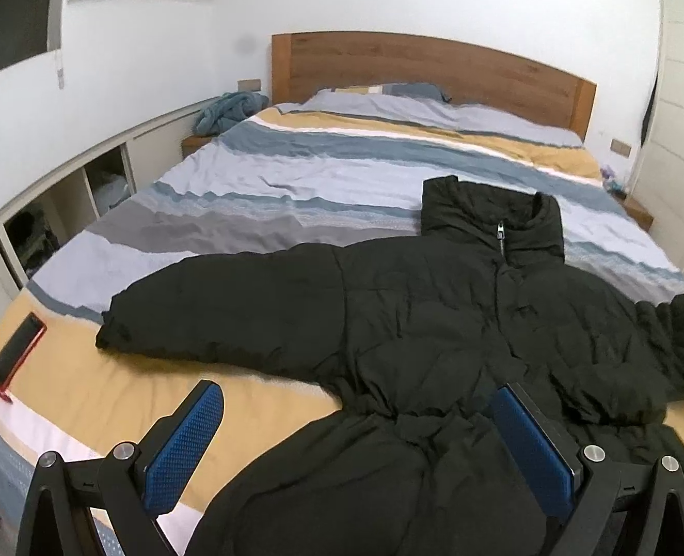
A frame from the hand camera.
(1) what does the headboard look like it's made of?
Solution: it looks like it's made of brown wood.
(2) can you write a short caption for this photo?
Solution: a dark puffer jacket laid out on a striped bed, with gripper fingers reaching in from below.
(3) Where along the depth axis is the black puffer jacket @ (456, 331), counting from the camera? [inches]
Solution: 13.8
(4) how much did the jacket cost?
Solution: can't tell from the photo
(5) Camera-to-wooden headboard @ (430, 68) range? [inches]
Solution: 53.7
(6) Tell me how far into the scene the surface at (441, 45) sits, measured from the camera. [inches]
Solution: 50.1
